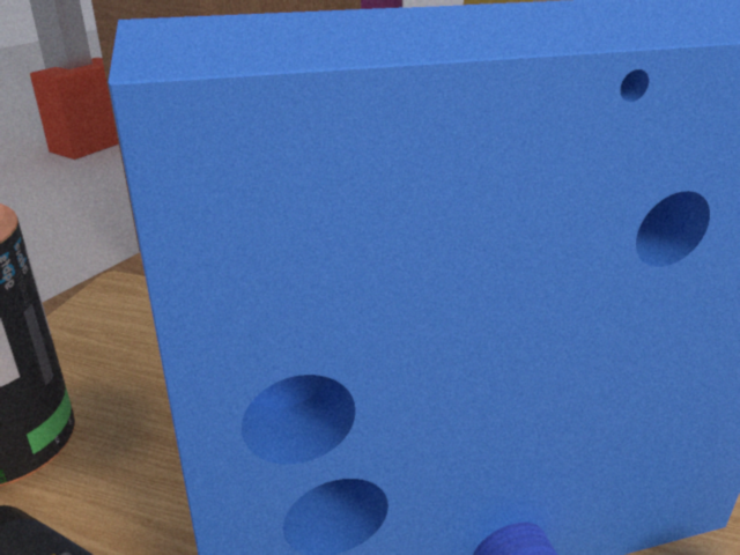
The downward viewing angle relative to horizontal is 31°.
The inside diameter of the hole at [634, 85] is 0.3 in.
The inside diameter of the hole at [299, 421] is 1.3 in.
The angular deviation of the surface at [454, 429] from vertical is 0°.
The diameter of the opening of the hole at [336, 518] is 1.4 in.
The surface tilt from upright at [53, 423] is 0°.
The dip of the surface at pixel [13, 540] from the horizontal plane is 20°.
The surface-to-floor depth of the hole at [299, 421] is 1.0 in.
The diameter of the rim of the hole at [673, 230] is 1.0 in.
